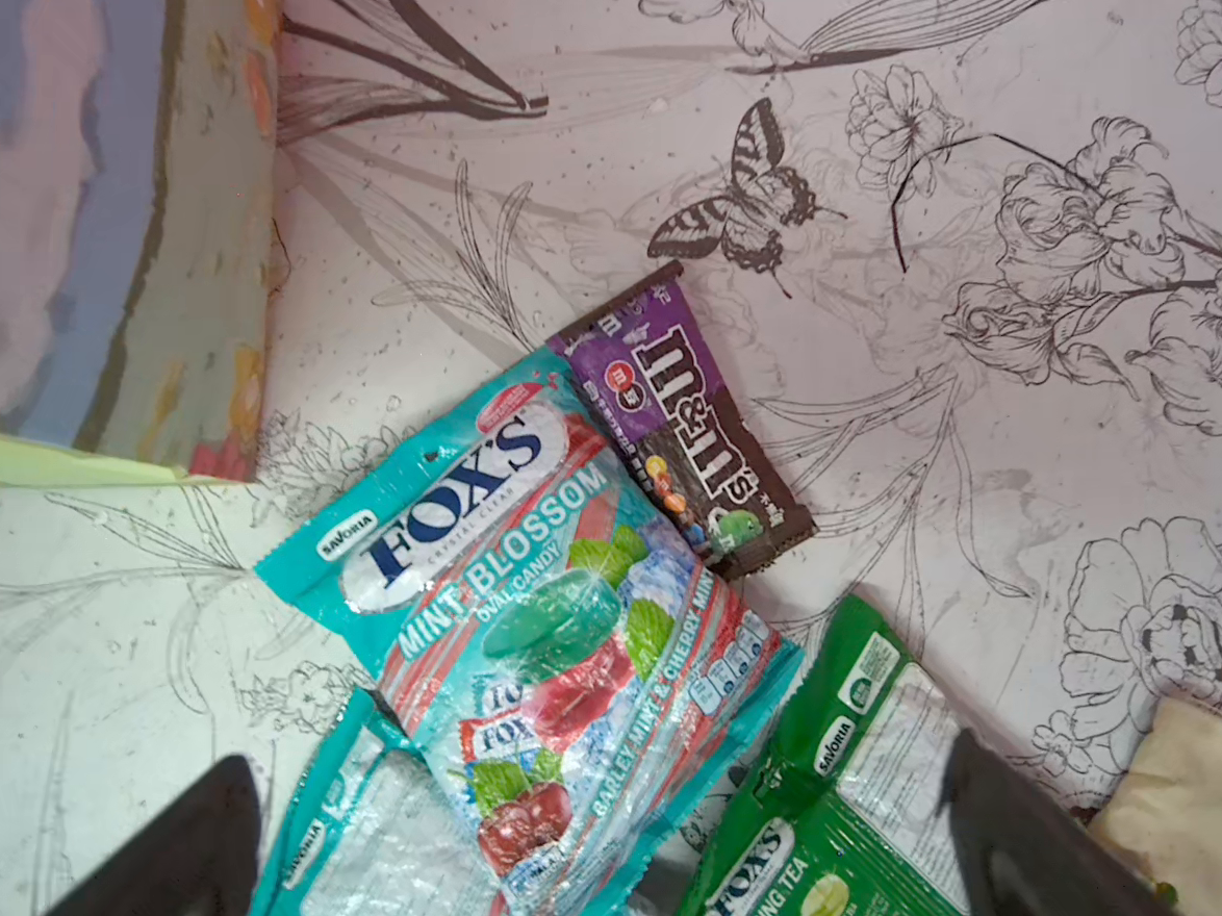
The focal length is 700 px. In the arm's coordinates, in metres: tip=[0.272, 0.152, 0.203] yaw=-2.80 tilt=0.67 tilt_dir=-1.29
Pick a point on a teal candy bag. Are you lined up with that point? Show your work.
Teal candy bag: at (581, 677)
Going straight down, the gripper lands at: (584, 648)
Offset right in the image ≈ -0.001 m
Offset up in the image ≈ -0.009 m
Image right, in the arm's axes = (cos(yaw), sin(yaw)) = (cos(-2.80), sin(-2.80)) = (-0.942, -0.335)
Image up, in the arm's axes = (-sin(yaw), cos(yaw)) = (0.335, -0.942)
Move = offset right * image right + offset up * image up = -0.001 * (-0.942, -0.335) + (-0.009) * (0.335, -0.942) = (-0.002, 0.009) m
Target = tip + move = (0.272, 0.152) + (-0.002, 0.009) = (0.270, 0.161) m
Length of the move = sqrt((-0.002)^2 + 0.009^2) = 0.009 m
Lined up (within 0.02 m)? 0.009 < 0.02, so yes
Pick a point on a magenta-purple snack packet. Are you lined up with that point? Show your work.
Magenta-purple snack packet: at (636, 351)
Going straight down, the gripper lands at: (584, 648)
Offset right in the image ≈ 0.020 m
Offset up in the image ≈ 0.107 m
Image right, in the arm's axes = (cos(yaw), sin(yaw)) = (cos(-2.80), sin(-2.80)) = (-0.942, -0.335)
Image up, in the arm's axes = (-sin(yaw), cos(yaw)) = (0.335, -0.942)
Move = offset right * image right + offset up * image up = 0.020 * (-0.942, -0.335) + 0.107 * (0.335, -0.942) = (0.017, -0.107) m
Target = tip + move = (0.272, 0.152) + (0.017, -0.107) = (0.289, 0.045) m
Length of the move = sqrt(0.017^2 + (-0.107)^2) = 0.108 m
Lined up (within 0.02 m)? 0.108 >= 0.02, so no
